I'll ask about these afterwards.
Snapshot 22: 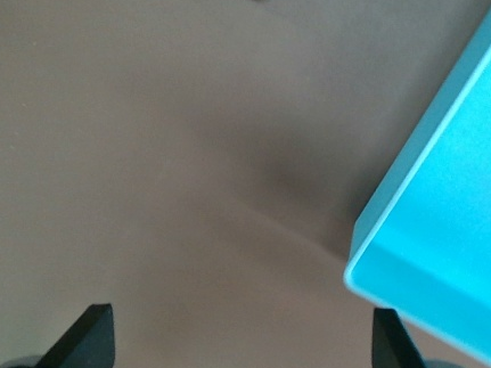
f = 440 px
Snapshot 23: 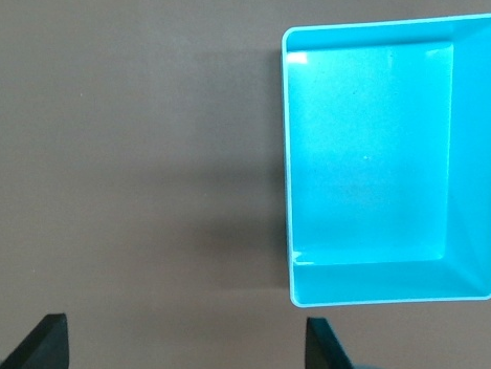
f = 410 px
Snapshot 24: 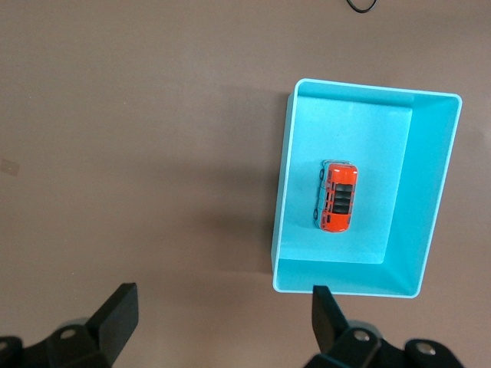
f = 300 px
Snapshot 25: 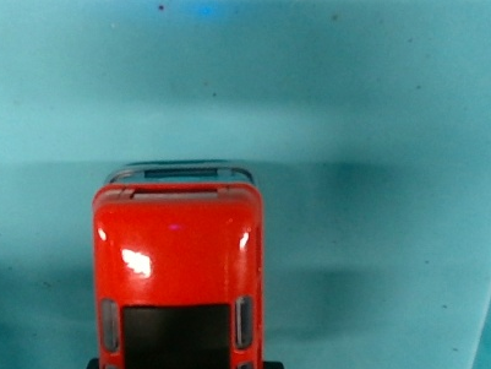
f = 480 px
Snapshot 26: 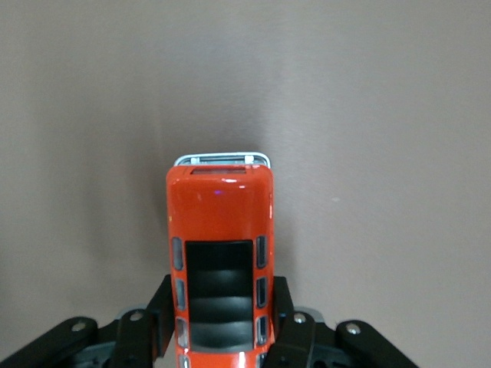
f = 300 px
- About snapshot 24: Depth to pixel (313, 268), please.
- I'd say 537 mm.
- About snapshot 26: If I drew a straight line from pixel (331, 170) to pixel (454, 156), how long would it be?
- Roughly 81 mm in a straight line.
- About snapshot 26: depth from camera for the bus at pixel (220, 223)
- Depth: 124 mm.
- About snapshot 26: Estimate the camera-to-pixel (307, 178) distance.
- It's about 182 mm away.
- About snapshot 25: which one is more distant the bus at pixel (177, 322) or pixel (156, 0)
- Pixel (156, 0) is the farther one.
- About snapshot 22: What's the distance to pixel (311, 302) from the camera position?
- The depth is 477 mm.
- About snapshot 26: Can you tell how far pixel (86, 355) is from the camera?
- The camera is 102 mm from pixel (86, 355).
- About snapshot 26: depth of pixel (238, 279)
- The camera is 127 mm from pixel (238, 279).
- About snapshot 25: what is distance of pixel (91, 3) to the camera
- Estimated at 145 mm.
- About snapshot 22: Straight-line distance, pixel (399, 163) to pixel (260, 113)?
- I'd say 140 mm.
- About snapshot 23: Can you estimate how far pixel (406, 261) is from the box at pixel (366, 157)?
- 160 mm
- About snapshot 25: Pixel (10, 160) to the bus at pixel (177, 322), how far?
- Roughly 88 mm in a straight line.
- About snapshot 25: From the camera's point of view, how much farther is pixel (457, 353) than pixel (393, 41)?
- Estimated 50 mm.
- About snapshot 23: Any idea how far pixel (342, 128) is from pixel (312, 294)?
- 220 mm or so.
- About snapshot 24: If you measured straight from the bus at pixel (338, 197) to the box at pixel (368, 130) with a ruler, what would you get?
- It's about 137 mm.
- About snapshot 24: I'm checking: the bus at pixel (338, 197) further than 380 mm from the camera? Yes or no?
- Yes
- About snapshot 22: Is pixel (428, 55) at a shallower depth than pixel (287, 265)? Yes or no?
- Yes
